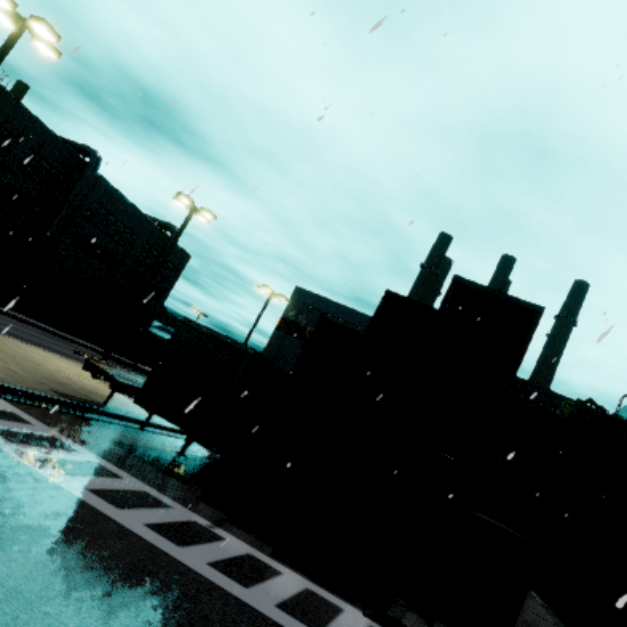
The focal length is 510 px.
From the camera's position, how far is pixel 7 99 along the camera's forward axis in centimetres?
4358

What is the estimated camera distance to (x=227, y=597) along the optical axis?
7.59 metres

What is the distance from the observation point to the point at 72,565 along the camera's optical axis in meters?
6.54

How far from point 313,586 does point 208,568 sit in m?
2.66

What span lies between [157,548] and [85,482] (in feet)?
8.46

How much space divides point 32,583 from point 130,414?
48.6 ft

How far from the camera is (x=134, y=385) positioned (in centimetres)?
1730

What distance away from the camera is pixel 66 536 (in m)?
7.31

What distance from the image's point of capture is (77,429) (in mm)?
14481

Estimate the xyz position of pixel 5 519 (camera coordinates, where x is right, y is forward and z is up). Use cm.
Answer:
(-400, 705, -277)

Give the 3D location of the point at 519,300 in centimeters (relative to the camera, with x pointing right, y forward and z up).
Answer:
(544, 1286, 27)

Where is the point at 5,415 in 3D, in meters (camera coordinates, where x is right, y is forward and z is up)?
(-6.93, 12.45, -2.45)

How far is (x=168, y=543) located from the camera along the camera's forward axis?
28.9 feet

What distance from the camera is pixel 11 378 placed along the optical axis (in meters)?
15.9

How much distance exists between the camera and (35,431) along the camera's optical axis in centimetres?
1226

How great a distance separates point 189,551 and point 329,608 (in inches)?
110

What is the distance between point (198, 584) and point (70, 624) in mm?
2633
